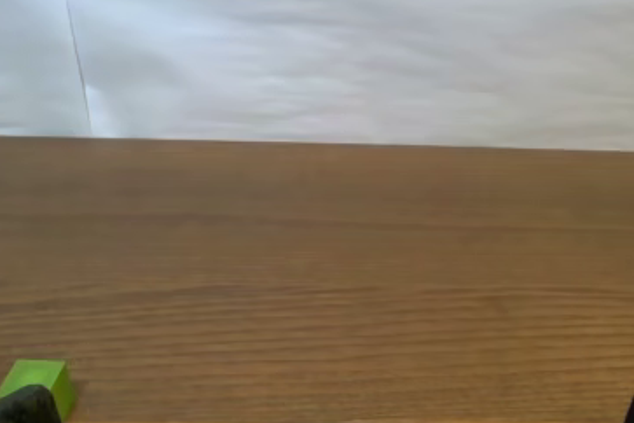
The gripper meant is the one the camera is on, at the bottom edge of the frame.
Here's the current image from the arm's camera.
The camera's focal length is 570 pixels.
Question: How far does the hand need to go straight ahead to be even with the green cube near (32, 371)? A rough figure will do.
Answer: I'd say 160 millimeters.

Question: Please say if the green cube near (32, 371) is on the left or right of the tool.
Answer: Easy: left.

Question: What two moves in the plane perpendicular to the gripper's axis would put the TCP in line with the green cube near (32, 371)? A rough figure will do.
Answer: Go 167 millimeters left and 130 millimeters down.

